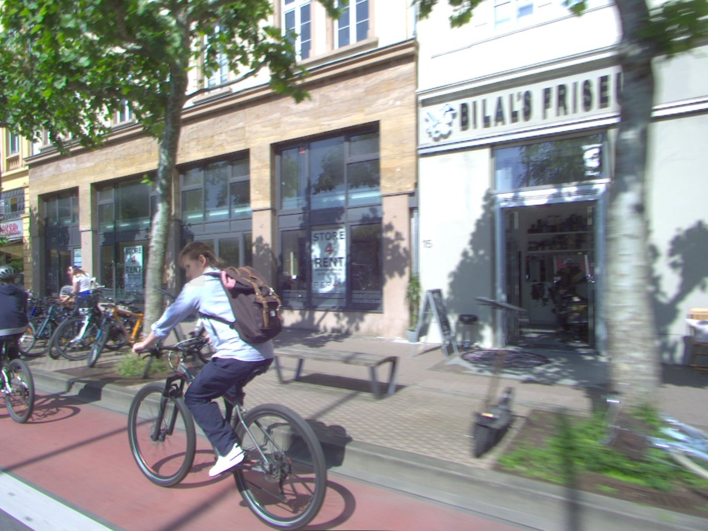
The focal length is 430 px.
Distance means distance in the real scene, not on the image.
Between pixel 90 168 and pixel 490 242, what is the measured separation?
1431 cm

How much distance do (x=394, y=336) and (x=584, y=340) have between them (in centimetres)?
380

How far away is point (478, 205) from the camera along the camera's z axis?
28.0ft

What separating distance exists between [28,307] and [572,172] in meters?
12.5

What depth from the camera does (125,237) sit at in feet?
48.8

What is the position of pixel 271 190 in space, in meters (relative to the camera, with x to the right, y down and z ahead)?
(-2.13, -1.88, 11.25)

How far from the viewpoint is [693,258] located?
687cm

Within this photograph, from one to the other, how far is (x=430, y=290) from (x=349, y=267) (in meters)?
2.15

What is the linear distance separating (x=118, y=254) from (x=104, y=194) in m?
2.39

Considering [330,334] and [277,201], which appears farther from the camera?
[277,201]

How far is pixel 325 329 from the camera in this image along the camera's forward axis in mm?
10403

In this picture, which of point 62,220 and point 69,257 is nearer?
point 62,220

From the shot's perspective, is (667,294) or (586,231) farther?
(586,231)

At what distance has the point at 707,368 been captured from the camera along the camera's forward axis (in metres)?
6.65

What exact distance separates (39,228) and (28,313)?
15920 millimetres

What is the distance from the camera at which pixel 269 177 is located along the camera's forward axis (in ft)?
37.0

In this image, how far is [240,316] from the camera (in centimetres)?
261

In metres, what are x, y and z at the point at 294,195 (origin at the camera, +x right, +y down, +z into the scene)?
(-1.65, -1.85, 11.96)

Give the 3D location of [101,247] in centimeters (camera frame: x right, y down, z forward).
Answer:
(-918, -64, 1557)

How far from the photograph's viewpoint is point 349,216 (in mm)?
10295

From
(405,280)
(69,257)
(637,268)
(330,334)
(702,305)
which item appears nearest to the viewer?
(637,268)

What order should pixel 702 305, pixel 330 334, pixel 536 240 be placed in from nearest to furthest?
pixel 702 305, pixel 330 334, pixel 536 240

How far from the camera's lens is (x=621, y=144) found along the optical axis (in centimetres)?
355
